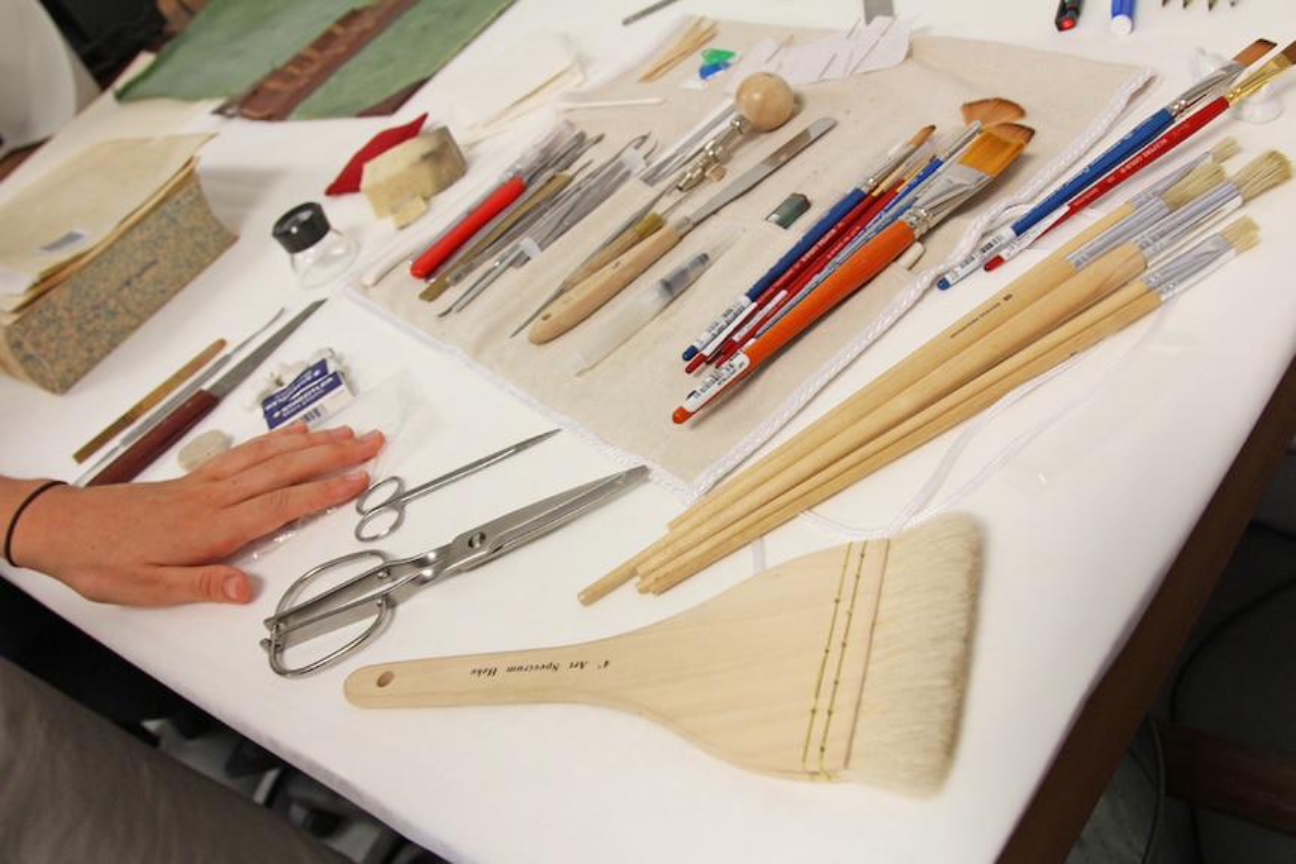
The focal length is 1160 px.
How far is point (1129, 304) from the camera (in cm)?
48.0
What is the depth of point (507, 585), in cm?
51.6
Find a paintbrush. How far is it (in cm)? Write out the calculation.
Position in the image: (923, 380)
Opposite edges: (581, 597), (1284, 158)
Apparent size = sqrt((1284 - 581)^2 + (597 - 158)^2) = 829 px
True size: about 35.0 cm
Distance = focal length * true size / apparent size = 1160 * 35.0 / 829 = 49.0 cm
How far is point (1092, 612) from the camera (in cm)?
42.2
